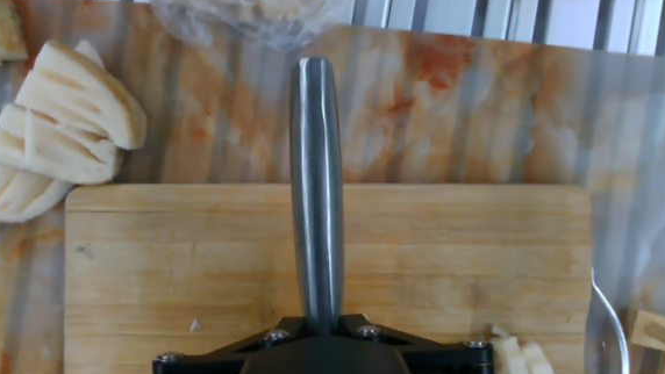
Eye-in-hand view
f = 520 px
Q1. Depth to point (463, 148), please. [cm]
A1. 35.4

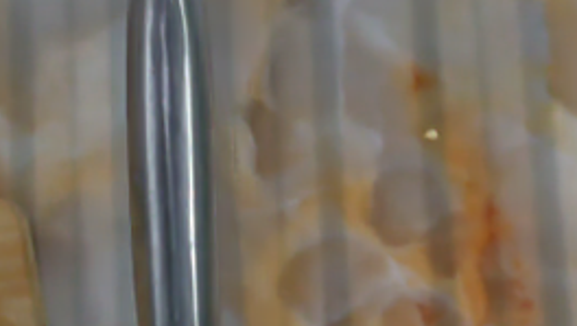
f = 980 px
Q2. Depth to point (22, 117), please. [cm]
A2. 38.4

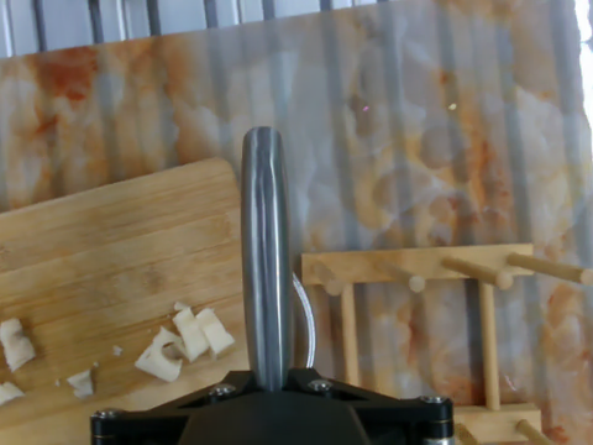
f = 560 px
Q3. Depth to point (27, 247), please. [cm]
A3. 37.0

